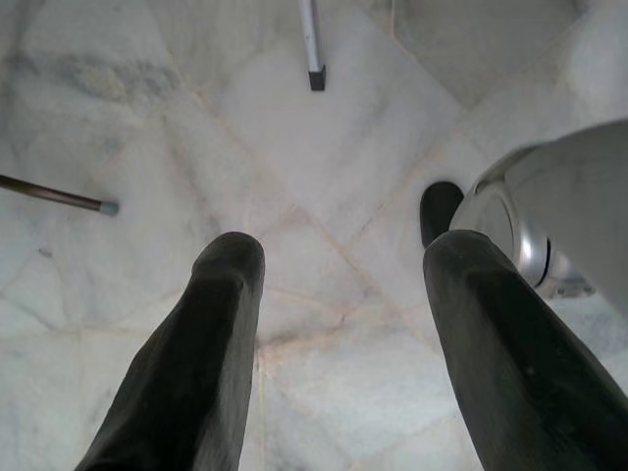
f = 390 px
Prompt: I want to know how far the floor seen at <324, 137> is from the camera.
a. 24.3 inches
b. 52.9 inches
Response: a

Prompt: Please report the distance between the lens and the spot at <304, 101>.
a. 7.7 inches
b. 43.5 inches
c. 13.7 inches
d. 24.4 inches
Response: d

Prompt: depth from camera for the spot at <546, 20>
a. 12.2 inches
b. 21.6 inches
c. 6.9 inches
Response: b

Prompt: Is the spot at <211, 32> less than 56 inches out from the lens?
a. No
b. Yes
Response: b

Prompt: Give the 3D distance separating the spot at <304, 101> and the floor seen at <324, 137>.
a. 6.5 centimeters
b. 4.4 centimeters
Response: a

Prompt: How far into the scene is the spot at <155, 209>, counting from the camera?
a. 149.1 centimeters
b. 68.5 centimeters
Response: b

